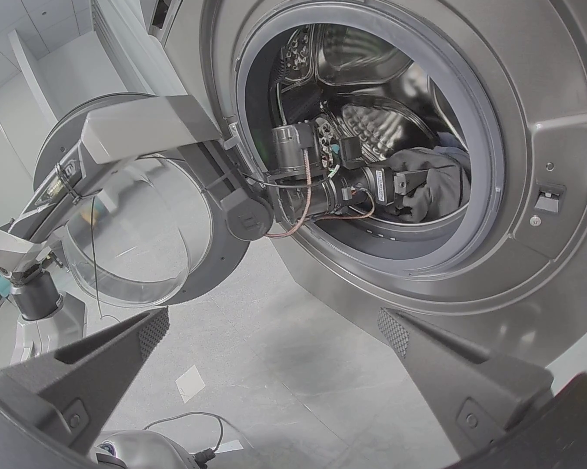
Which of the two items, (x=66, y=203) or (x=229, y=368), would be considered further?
(x=229, y=368)

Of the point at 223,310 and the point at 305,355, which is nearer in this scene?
the point at 305,355

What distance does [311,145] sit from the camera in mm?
250

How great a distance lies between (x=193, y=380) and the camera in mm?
586

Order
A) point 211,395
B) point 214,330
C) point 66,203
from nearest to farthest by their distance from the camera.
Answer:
point 66,203
point 211,395
point 214,330

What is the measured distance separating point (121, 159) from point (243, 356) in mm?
603

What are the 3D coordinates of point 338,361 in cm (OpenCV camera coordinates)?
(11.3, 30.9, 51.9)

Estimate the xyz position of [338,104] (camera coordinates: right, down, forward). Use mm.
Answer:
(120, -324, 509)

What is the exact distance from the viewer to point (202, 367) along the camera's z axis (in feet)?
2.016

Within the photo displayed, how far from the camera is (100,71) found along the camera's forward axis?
7.387 feet

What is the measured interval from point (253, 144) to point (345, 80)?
0.979ft

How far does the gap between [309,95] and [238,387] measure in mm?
768

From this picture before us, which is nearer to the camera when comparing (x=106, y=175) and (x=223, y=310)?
(x=106, y=175)

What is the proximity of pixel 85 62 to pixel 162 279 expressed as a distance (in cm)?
444.9

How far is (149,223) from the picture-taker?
1.211ft

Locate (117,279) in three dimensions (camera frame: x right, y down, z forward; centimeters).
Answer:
(-38.0, 11.4, 41.0)

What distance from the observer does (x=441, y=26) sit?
8.2 cm

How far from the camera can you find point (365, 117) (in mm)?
488

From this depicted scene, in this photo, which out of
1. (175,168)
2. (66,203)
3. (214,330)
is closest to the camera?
(66,203)

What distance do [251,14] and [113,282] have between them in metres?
0.547

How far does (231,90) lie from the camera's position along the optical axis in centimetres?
26.3

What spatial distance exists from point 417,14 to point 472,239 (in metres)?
0.171

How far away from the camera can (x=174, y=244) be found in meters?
0.409
